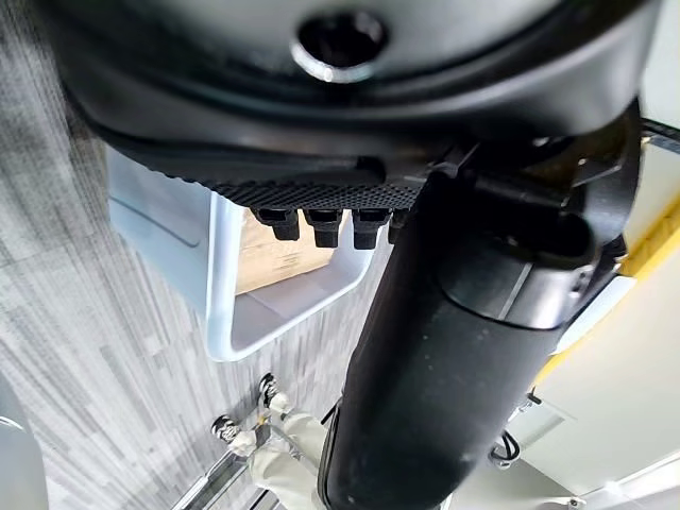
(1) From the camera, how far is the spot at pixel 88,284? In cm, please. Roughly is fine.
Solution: approx. 71 cm
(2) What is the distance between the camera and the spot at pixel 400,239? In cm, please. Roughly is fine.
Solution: approx. 6 cm
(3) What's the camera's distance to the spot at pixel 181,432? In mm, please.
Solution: approx. 1161 mm
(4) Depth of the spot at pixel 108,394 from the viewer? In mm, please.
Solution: approx. 862 mm
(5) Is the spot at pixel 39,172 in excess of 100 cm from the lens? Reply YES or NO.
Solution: NO
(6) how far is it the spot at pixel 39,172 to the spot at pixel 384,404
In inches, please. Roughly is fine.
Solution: approx. 30 in
